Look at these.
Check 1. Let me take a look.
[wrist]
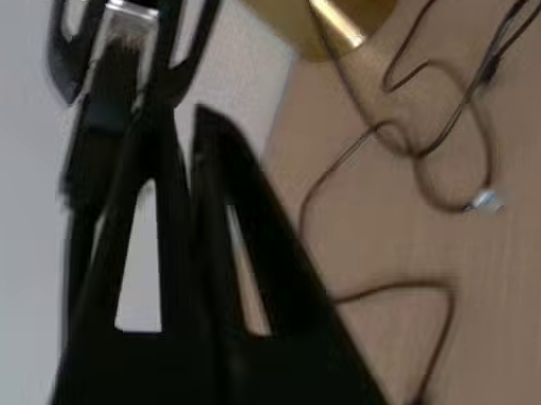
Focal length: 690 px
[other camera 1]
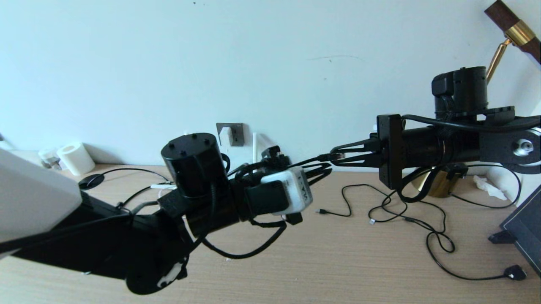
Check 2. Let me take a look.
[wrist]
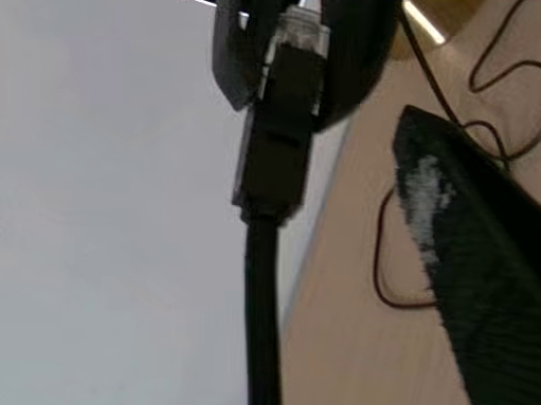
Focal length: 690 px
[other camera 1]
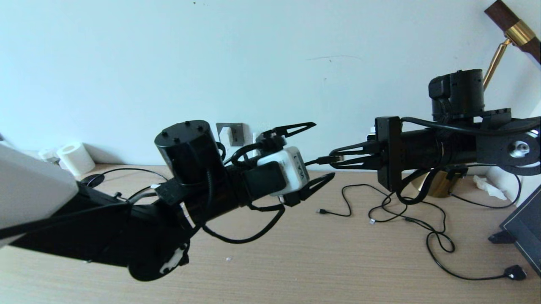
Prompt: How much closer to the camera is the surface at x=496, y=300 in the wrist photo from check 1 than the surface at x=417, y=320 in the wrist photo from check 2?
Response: 7.1 centimetres

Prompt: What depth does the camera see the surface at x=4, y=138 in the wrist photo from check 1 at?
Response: 46.2 centimetres

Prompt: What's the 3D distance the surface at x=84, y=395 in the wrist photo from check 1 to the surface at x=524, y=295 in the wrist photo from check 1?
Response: 36.4 centimetres

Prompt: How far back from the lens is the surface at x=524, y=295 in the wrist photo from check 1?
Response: 40.3 centimetres

